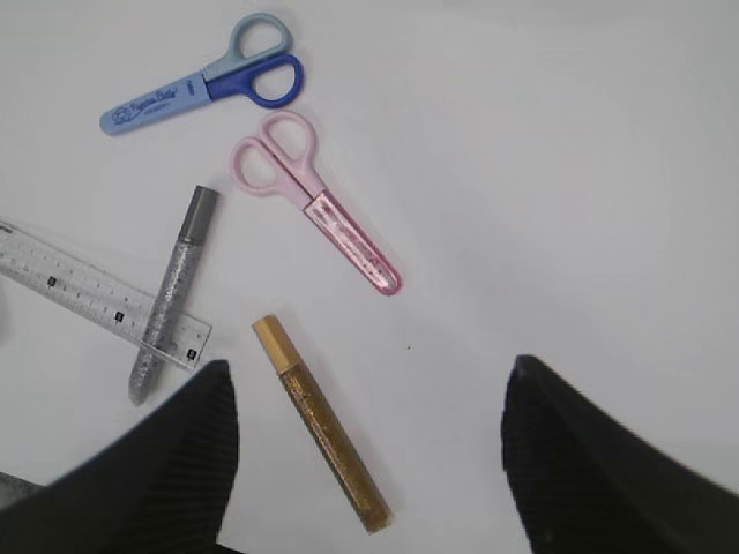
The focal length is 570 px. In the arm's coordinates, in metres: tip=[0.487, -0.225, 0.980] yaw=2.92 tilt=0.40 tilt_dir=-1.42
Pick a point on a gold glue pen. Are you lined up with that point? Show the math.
Gold glue pen: at (325, 420)
Spot straight below the gripper: (412, 282)
Offset right in the image ≈ -0.046 m
Offset up in the image ≈ -0.074 m
Image right, in the arm's axes = (cos(yaw), sin(yaw)) = (cos(2.92), sin(2.92)) = (-0.976, 0.220)
Image up, in the arm's axes = (-sin(yaw), cos(yaw)) = (-0.220, -0.976)
Move = offset right × image right + offset up × image up = -0.046 × (-0.976, 0.220) + (-0.074) × (-0.220, -0.976) = (0.061, 0.062) m
Target = tip + move = (0.487, -0.225) + (0.061, 0.062) = (0.548, -0.163) m
Distance to move = √(0.061² + 0.062²) = 0.087 m
Lined up (within 0.02 m)? 0.087 ≥ 0.02, so no
